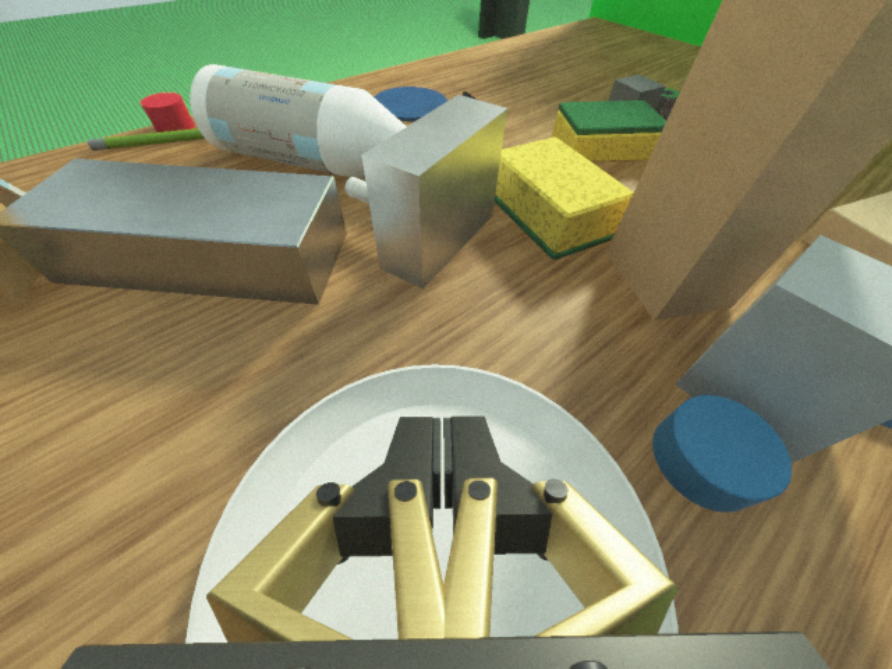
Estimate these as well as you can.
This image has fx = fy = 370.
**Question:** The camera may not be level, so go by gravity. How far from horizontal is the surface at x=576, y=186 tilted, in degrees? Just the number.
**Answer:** 0

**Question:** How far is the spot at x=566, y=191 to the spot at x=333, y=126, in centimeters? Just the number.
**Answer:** 17.8

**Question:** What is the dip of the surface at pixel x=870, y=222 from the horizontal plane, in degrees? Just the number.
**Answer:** 1

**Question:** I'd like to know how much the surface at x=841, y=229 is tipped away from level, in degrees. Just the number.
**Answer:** 90

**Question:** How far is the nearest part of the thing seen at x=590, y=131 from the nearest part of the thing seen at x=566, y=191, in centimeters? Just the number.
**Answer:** 4.1

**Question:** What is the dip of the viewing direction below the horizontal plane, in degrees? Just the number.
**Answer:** 52

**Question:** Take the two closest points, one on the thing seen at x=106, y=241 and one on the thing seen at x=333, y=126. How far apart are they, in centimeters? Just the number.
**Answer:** 5.4

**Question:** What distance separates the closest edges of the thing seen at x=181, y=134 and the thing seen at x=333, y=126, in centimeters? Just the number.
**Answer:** 1.0

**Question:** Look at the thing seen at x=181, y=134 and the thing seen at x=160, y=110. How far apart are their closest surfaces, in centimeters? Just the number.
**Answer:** 0.8

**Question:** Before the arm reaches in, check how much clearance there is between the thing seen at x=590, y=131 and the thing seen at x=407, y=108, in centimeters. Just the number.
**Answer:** 12.4

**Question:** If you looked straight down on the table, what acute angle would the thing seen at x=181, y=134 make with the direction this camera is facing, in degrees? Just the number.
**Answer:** 71

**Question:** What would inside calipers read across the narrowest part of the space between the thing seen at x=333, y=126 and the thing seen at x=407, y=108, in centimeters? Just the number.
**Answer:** 8.1

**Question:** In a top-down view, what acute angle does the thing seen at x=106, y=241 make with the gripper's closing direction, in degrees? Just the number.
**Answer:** 6

